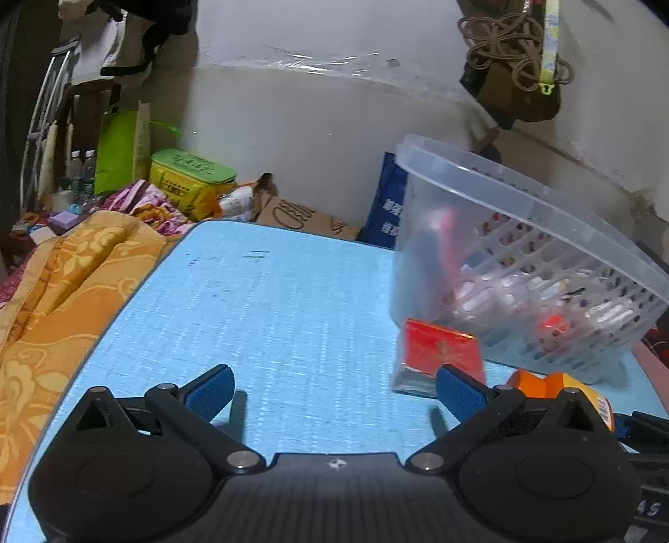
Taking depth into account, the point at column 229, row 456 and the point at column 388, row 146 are 94 cm apart.
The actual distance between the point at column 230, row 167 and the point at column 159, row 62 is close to 49 cm.
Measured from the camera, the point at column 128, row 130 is 66 cm away.
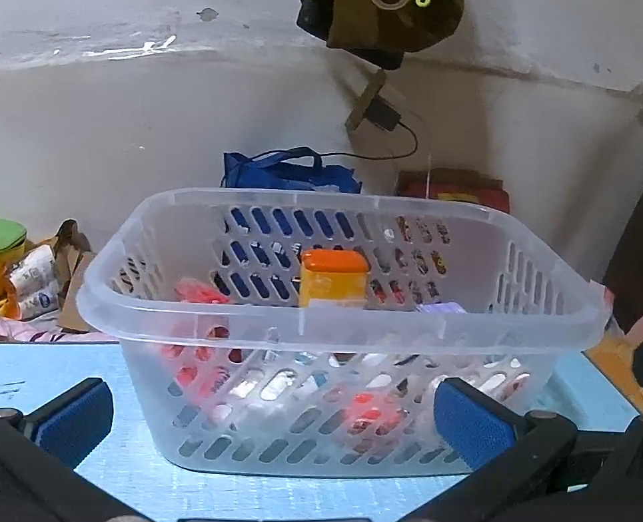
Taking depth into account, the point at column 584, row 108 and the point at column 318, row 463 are 112 cm apart.
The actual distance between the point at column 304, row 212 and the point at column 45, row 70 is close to 79 cm.
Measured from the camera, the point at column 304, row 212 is 38 cm away.
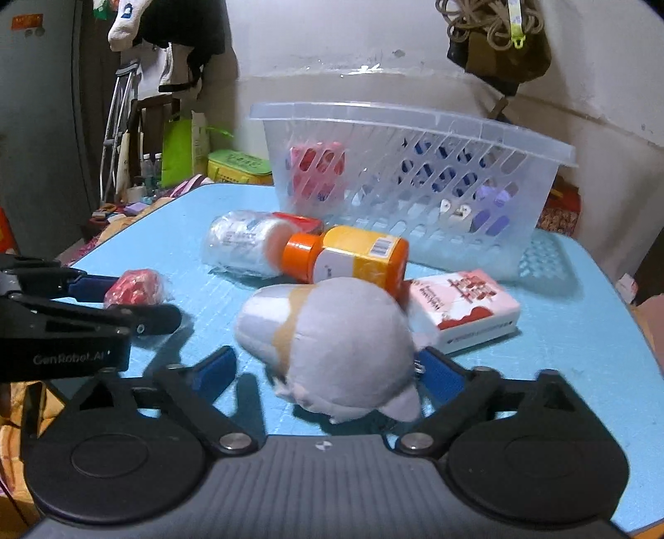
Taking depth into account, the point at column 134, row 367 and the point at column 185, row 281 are 9 cm apart.
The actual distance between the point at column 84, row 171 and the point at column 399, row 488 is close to 264 cm.
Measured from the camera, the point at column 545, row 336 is 18 cm away.
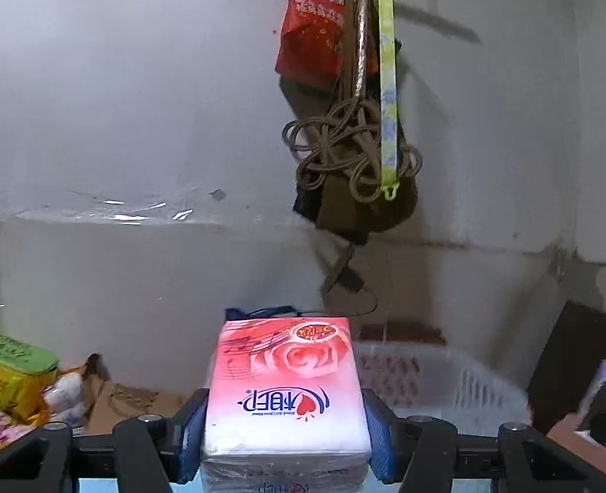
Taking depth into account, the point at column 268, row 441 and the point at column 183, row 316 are 100 cm apart.
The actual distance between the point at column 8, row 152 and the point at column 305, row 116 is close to 79 cm.
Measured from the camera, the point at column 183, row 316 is 106 cm away.
